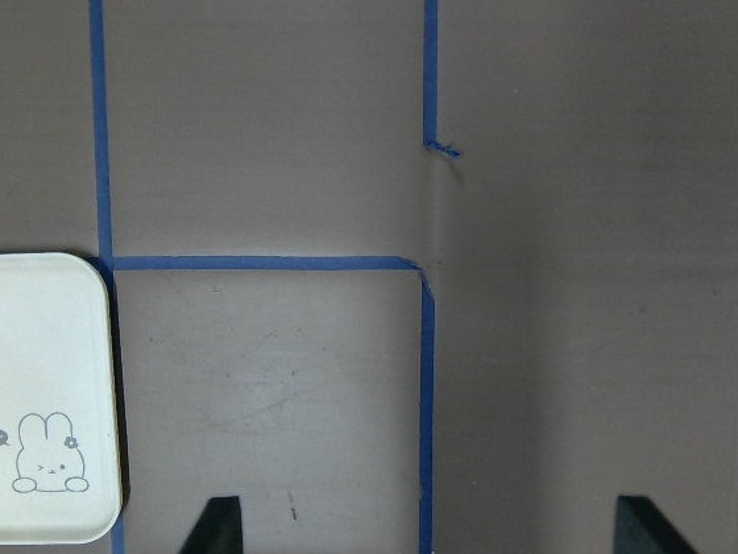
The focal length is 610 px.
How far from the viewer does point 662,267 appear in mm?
445

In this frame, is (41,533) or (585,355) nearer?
(585,355)

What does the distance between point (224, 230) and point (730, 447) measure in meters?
0.416

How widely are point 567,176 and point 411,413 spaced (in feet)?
0.691

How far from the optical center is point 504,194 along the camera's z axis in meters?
0.445

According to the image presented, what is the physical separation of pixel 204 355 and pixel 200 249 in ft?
0.262

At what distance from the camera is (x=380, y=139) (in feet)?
1.463

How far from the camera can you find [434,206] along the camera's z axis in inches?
17.65

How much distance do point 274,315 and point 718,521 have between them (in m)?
0.377

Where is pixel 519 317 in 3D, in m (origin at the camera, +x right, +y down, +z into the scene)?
(0.113, 0.030, 0.453)

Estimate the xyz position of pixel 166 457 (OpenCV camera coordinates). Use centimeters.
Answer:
(-15.6, 13.9, 47.4)

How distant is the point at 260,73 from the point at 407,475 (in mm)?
319

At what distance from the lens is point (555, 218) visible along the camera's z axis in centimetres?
44.5

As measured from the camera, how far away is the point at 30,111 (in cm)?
45.5

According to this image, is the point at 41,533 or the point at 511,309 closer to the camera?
the point at 511,309

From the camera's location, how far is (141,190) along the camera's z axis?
457 millimetres

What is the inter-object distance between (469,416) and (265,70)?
0.296 m

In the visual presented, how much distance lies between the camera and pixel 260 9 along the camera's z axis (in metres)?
0.442

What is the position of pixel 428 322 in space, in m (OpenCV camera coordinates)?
(0.045, 0.034, 0.456)

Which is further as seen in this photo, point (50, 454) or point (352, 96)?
point (50, 454)

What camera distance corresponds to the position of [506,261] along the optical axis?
0.449 m
